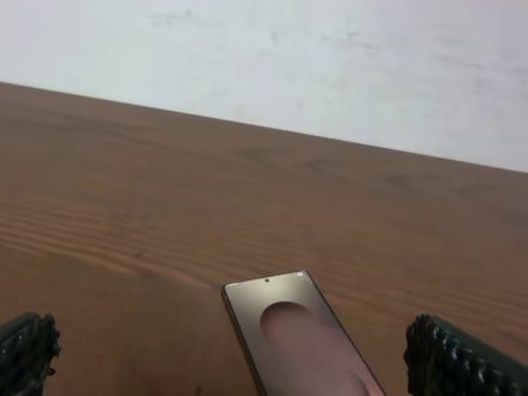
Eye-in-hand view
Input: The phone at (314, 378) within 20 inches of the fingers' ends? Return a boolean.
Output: True
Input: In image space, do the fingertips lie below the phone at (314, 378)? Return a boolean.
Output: False
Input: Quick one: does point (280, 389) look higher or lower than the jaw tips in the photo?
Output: Lower
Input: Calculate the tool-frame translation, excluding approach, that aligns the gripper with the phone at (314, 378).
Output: 2.1 inches to the right / 5.7 inches down
